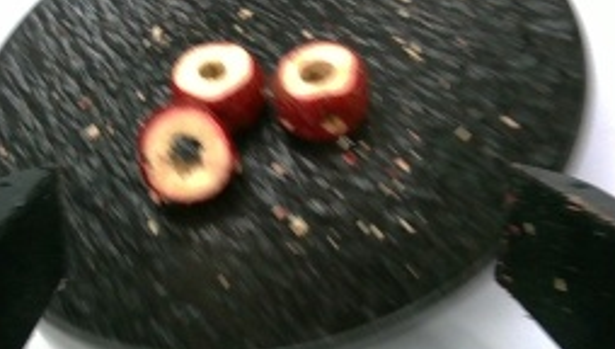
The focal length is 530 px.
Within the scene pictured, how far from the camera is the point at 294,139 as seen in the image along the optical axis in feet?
0.568

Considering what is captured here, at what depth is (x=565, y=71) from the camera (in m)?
0.158

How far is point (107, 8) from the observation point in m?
0.215

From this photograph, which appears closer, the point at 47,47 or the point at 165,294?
the point at 165,294

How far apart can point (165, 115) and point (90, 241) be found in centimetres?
4.5

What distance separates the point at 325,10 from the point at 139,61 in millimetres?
76

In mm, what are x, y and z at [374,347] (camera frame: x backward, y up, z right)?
(-146, -46, 17)

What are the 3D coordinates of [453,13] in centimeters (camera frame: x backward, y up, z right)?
(-18.5, 5.5, 4.9)

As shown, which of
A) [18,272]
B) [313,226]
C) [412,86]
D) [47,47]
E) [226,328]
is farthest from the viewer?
[47,47]

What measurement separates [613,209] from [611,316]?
15mm

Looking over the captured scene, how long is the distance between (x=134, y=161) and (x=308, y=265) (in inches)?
2.92

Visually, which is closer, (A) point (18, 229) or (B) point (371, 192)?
(A) point (18, 229)

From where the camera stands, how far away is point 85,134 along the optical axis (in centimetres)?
18.3

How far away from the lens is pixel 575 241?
8.2 centimetres

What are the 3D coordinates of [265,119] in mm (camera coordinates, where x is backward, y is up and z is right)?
(-179, 19, -15)

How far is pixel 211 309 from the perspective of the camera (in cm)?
13.7

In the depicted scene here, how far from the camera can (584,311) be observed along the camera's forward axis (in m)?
0.082

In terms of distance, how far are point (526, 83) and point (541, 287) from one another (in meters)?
0.087

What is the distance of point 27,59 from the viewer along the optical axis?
0.199 metres

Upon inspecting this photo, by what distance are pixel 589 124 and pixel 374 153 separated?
0.068 m

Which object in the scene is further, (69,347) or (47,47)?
(47,47)

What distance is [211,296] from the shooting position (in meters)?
0.140

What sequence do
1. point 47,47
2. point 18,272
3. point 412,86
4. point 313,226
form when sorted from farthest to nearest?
1. point 47,47
2. point 412,86
3. point 313,226
4. point 18,272
